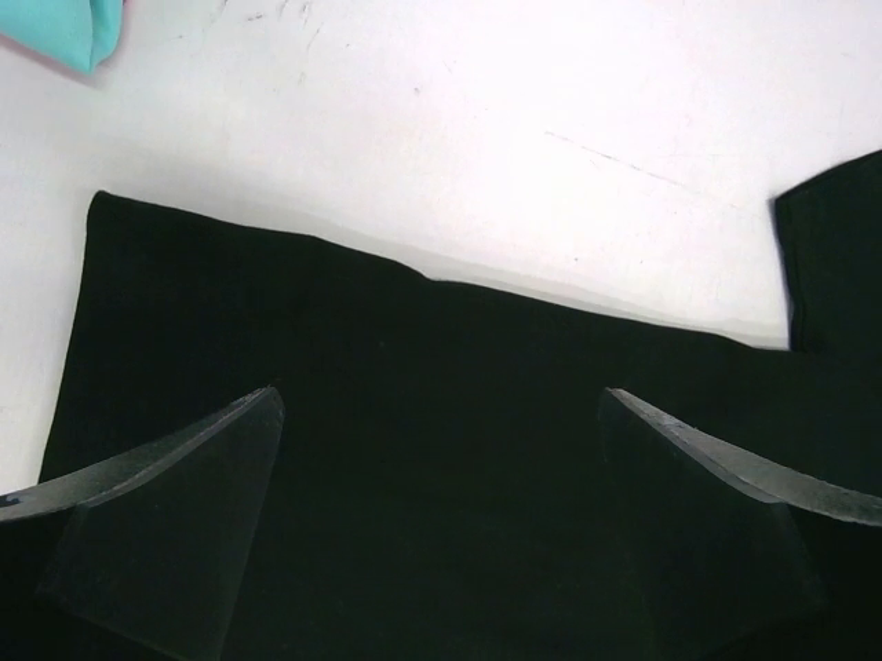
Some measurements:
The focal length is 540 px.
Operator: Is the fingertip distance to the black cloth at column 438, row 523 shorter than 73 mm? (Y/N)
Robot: N.
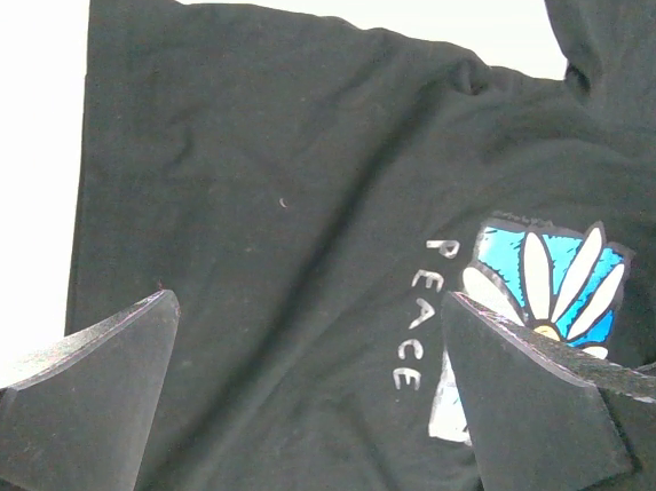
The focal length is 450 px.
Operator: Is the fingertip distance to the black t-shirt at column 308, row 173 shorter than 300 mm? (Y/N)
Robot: Y.
